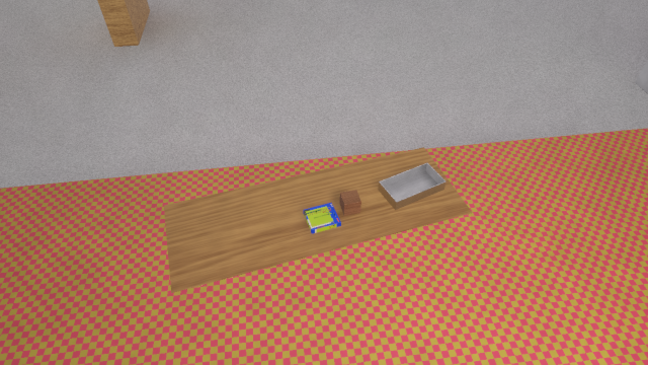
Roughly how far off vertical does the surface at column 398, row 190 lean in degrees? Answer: 90
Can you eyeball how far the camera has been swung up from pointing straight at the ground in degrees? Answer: 45
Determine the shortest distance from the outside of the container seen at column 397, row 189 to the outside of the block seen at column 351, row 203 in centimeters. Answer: 7
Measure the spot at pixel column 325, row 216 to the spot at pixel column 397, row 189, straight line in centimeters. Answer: 20
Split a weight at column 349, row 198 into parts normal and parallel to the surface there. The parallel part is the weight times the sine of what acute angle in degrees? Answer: 2
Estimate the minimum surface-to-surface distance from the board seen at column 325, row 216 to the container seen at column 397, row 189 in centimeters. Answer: 13
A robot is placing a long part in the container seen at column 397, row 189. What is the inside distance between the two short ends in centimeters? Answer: 14
